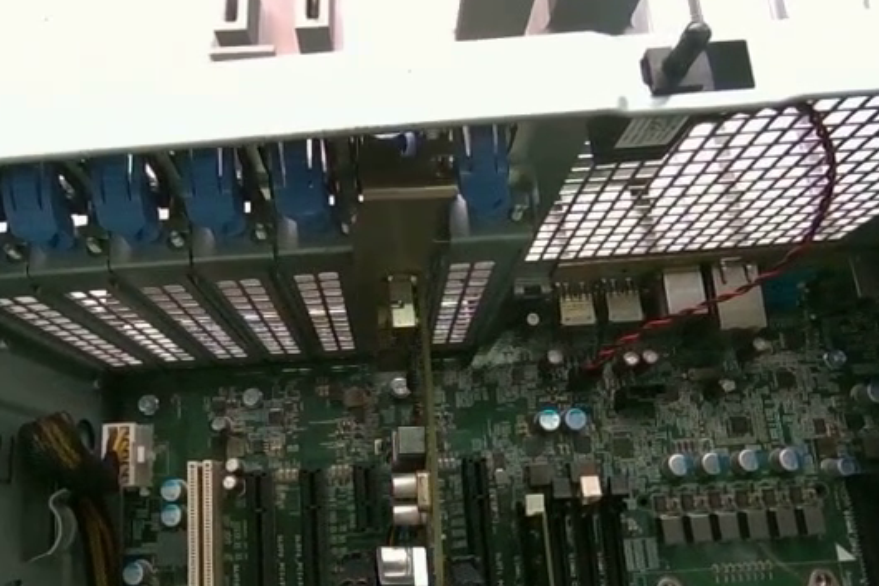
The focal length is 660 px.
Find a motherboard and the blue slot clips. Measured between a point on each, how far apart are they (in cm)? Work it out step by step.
Motherboard: at (704, 459), depth ≈ 23.9 cm
Blue slot clips: at (123, 203), depth ≈ 14.6 cm
Gap in the image plane ≈ 19.2 cm
Depth gap = 23.9 − 14.6 = 9.3 cm
Total distance = √(gap in the image plane² + depth gap²) = √(19.2² + 9.3²) = 21.3 cm
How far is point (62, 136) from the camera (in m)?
0.117
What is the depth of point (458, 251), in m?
0.160
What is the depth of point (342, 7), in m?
0.315
